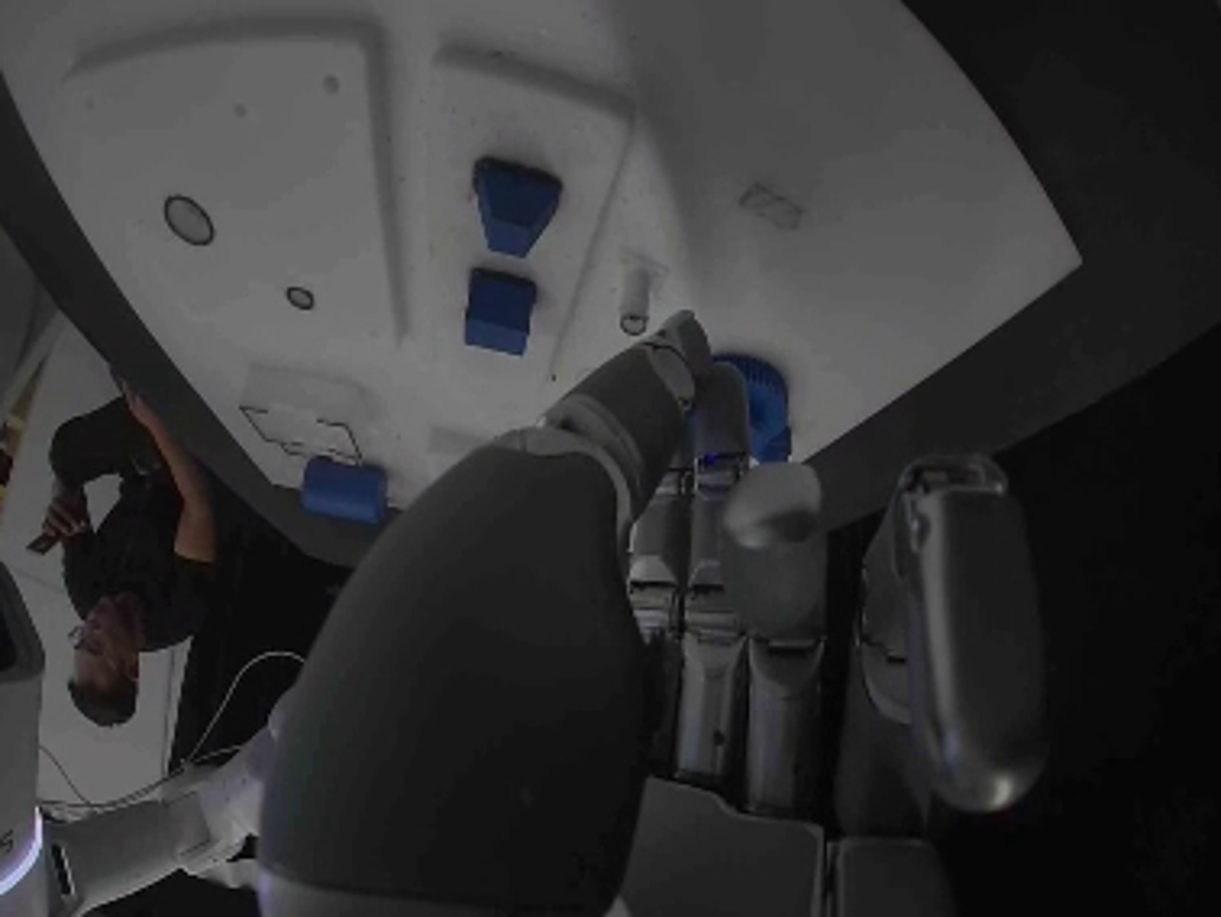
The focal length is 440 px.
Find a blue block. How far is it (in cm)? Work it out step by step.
Position in the image: (518, 208)
Edges: (502, 254), (521, 169)
Apparent size = sqrt((521 - 502)**2 + (254 - 169)**2) = 87 px
Physical size ~ 2.2 cm
Depth = focal length * physical size / apparent size = 440 * 2.2 / 87 = 11.1 cm
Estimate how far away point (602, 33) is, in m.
0.08
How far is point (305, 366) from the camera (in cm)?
19.9
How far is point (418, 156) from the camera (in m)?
0.11
